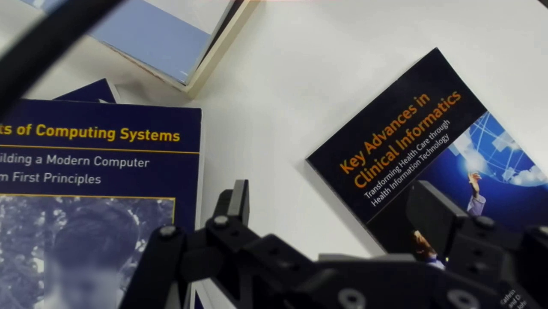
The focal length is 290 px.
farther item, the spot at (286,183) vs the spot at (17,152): the spot at (286,183)
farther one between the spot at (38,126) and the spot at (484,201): the spot at (484,201)
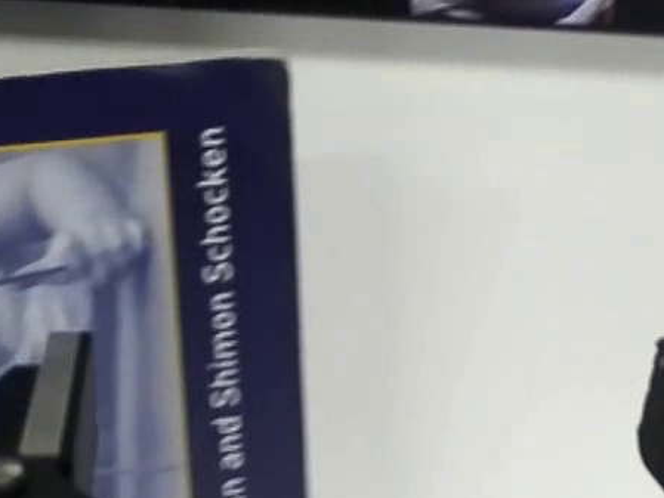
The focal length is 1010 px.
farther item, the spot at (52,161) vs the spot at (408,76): the spot at (408,76)
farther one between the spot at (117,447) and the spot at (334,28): the spot at (334,28)
